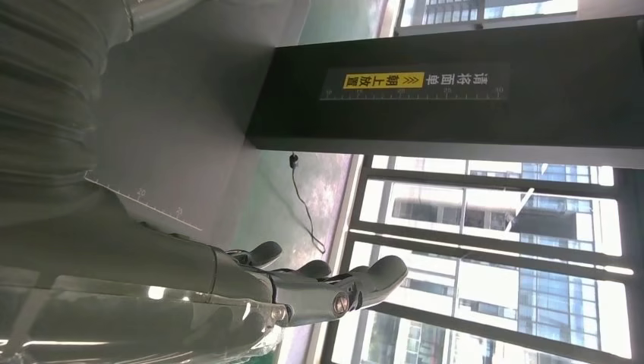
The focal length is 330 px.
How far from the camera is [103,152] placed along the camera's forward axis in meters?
0.242

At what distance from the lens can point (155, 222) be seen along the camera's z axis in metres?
0.298
